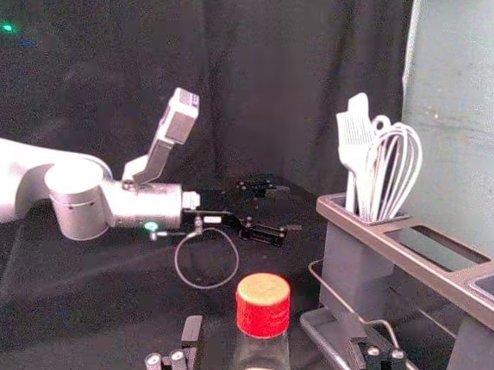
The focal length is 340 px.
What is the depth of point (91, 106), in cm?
74.4
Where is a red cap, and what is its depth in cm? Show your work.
Location: (263, 292)
Opposite edges: (263, 273), (263, 337)
Size in the image = 337 - 273 = 64 px
True size ~ 3.5 cm
Depth = focal length * true size / size in the image = 340 * 3.5 / 64 = 18.6 cm
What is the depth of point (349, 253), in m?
0.312
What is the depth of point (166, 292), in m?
0.439
